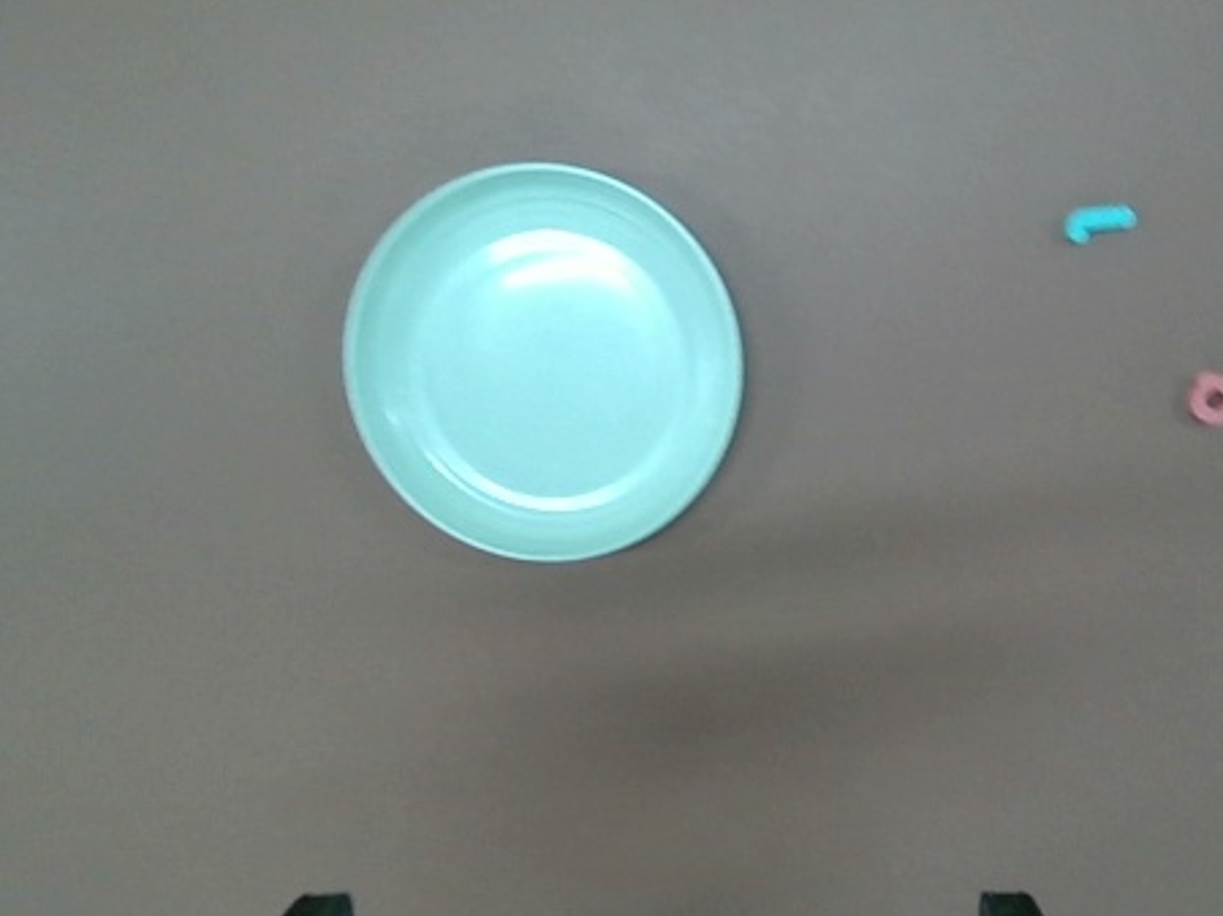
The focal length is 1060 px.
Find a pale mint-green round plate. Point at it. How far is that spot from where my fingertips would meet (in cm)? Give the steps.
Where the fingertips would meet: pixel (670, 915), depth ~ 16.4 cm
Pale mint-green round plate: pixel (544, 335), depth ~ 54.4 cm
Forward = object depth - fingertip depth = 54.4 - 16.4 = 38.0 cm
Right of the fingertips ~ -8.9 cm
Down from the fingertips ~ -15.6 cm
Distance = sqrt(forward**2 + right**2 + down**2) = sqrt(38.0**2 + (-8.9)**2 + (-15.6)**2) = 42.0 cm
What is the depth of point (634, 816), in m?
0.600
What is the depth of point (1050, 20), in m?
0.515
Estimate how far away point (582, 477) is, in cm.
55.7
